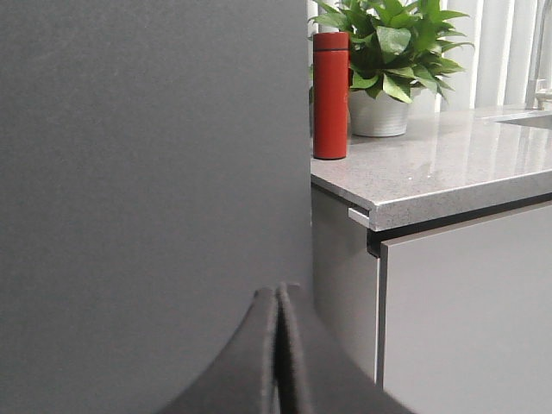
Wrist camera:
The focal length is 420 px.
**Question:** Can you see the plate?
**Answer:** No.

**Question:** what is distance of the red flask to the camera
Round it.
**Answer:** The red flask sits about 82 cm away.

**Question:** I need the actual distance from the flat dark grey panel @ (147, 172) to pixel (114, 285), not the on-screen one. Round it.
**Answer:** My estimate is 13 cm.

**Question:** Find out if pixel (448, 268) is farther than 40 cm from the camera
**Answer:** Yes.

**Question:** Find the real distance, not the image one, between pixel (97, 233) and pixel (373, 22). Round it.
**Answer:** That's roughly 75 cm.

